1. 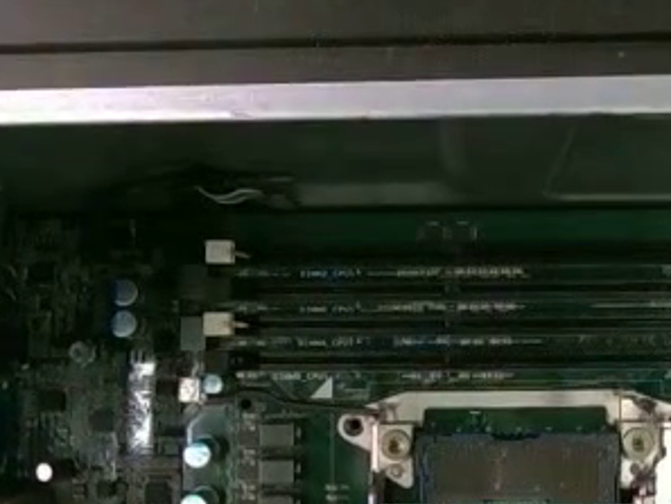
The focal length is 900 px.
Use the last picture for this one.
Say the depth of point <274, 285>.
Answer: approx. 10.6 inches
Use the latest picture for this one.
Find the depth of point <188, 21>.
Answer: approx. 4.9 inches
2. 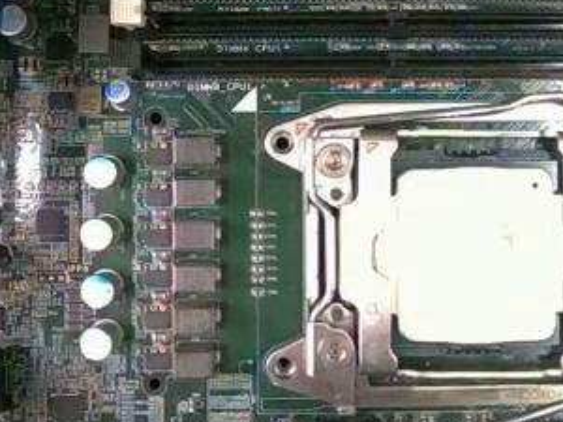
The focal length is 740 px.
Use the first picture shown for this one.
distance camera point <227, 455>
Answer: approx. 10.6 inches
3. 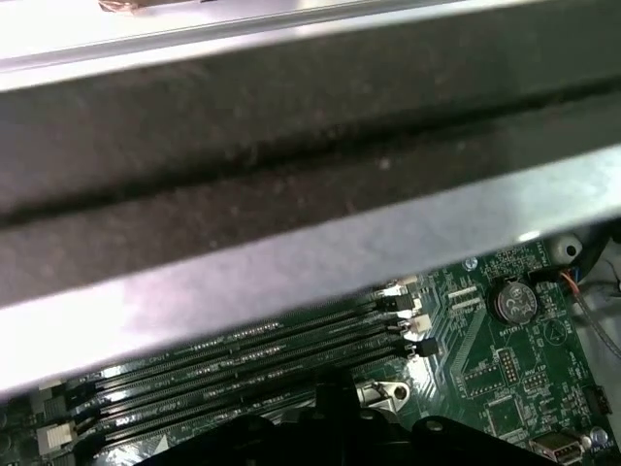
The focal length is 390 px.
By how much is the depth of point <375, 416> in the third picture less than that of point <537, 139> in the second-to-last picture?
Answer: 2.8 inches
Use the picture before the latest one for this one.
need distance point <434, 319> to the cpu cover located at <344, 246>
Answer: approx. 1.1 inches
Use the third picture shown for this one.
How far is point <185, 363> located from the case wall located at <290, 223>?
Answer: approx. 6.1 inches
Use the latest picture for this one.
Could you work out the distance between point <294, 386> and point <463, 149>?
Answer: approx. 6.1 inches
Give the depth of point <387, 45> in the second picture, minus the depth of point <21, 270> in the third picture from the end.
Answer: -3.9 inches
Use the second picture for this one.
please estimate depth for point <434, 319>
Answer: approx. 7.1 inches
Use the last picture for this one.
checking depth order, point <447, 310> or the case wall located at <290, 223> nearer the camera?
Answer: the case wall located at <290, 223>
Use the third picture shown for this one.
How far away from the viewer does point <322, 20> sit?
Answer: approx. 8.7 inches
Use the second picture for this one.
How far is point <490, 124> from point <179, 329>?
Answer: approx. 3.6 inches
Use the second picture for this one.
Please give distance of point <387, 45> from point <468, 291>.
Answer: approx. 2.5 inches
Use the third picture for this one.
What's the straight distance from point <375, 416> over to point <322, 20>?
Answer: approx. 8.2 inches
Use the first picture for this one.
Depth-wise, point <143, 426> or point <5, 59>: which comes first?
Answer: point <5, 59>
